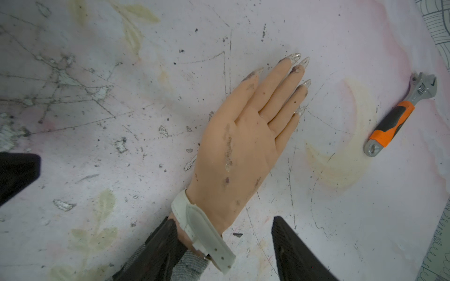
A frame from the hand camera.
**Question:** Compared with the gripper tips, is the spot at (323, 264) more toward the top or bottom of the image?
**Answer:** bottom

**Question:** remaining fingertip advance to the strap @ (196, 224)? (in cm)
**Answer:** 1.4 cm

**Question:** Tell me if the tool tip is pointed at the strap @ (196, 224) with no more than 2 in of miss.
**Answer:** yes

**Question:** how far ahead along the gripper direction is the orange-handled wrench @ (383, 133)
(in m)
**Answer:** 0.158 m

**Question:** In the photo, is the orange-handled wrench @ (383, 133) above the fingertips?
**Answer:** yes

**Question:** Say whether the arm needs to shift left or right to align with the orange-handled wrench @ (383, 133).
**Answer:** right

